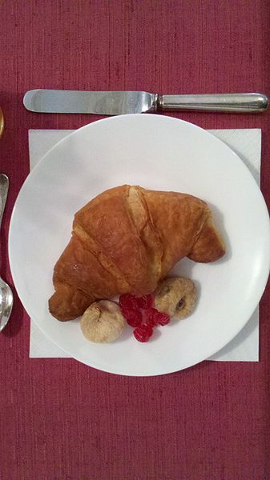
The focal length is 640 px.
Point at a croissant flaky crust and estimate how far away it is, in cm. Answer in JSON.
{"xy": [129, 246], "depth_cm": 50.2}
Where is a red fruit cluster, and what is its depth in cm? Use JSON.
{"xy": [142, 315], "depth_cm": 55.3}
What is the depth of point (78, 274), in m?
0.520
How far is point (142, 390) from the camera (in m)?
0.573
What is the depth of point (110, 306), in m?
0.546
